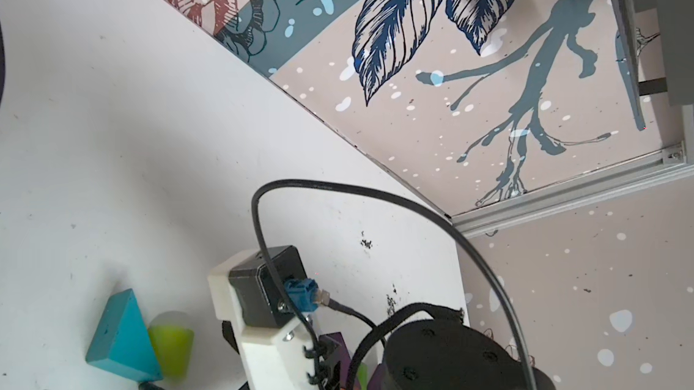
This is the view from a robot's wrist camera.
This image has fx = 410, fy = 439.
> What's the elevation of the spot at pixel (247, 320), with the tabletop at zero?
121 mm
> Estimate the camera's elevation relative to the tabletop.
288 mm
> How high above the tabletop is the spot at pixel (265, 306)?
138 mm
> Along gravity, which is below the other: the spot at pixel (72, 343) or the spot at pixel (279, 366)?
The spot at pixel (72, 343)
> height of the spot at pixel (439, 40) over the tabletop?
177 mm
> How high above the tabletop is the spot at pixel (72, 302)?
0 mm
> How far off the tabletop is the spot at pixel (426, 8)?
184 mm
